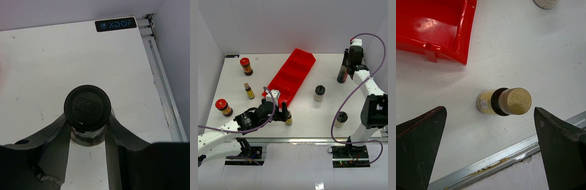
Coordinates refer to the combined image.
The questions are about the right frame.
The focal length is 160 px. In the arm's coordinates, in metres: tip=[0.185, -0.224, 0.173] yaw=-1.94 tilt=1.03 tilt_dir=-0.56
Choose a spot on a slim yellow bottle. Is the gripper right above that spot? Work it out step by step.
Slim yellow bottle: at (506, 101)
Where the gripper would land: (466, 111)
Gap right in the image ≈ 0.020 m
Gap up in the image ≈ 0.009 m
Image right, in the arm's axes = (cos(yaw), sin(yaw)) = (cos(-1.94), sin(-1.94)) = (-0.361, -0.933)
Image up, in the arm's axes = (-sin(yaw), cos(yaw)) = (0.933, -0.361)
Move = gap right × image right + gap up × image up = 0.020 × (-0.361, -0.933) + 0.009 × (0.933, -0.361) = (0.001, -0.022) m
Goal = tip + move = (0.185, -0.224) + (0.001, -0.022) = (0.186, -0.246) m
Length of the move = √(0.001² + (-0.022)²) = 0.022 m
Lined up (within 0.02 m)? 0.022 ≥ 0.02, so no
